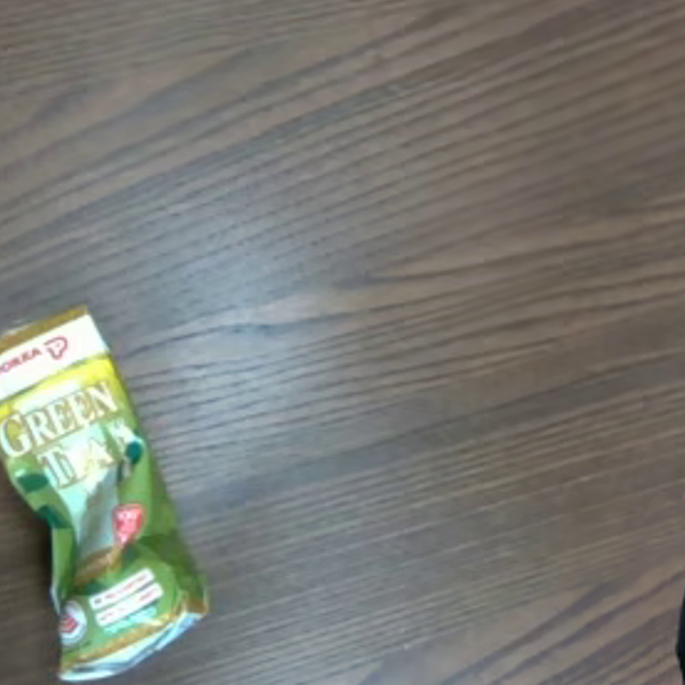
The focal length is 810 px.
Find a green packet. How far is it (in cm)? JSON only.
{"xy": [43, 380], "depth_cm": 30.3}
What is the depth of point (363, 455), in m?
0.36
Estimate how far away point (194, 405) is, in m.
0.35
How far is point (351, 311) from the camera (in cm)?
36.8
